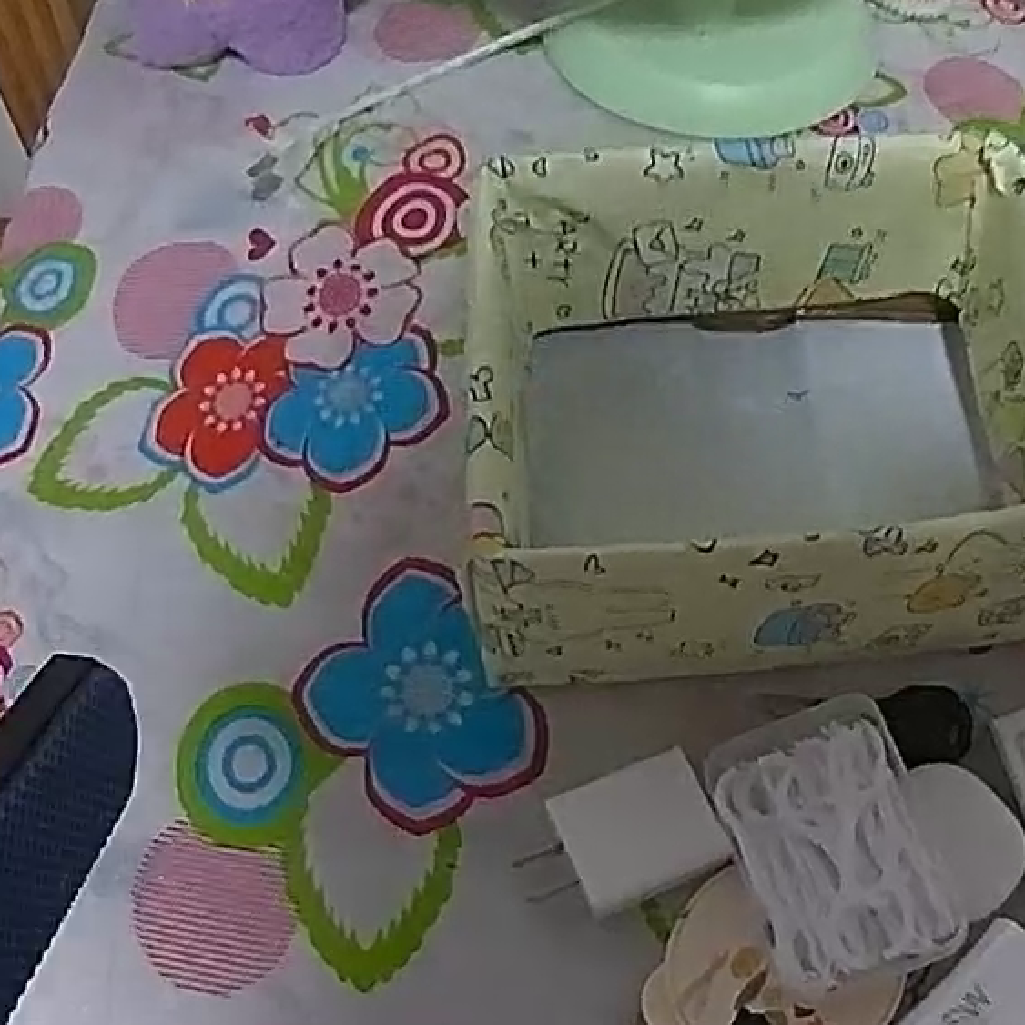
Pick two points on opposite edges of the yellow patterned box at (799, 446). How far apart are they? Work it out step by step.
Physical size ≈ 17.7 cm
Edge pixels: (776, 139), (816, 663)
Size in the image = √((816 - 776)² + (663 - 139)²) = 526 px
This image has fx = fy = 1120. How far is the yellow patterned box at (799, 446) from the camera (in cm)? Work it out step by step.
Depth = focal length × physical size / size in the image = 1120 × 17.7 / 526 = 37.7 cm
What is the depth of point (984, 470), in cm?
40.4
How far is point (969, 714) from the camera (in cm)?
35.0
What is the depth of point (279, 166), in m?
0.511
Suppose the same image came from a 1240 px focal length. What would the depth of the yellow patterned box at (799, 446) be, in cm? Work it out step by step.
Depth = focal length × physical size / size in the image = 1240 × 17.7 / 526 = 41.7 cm
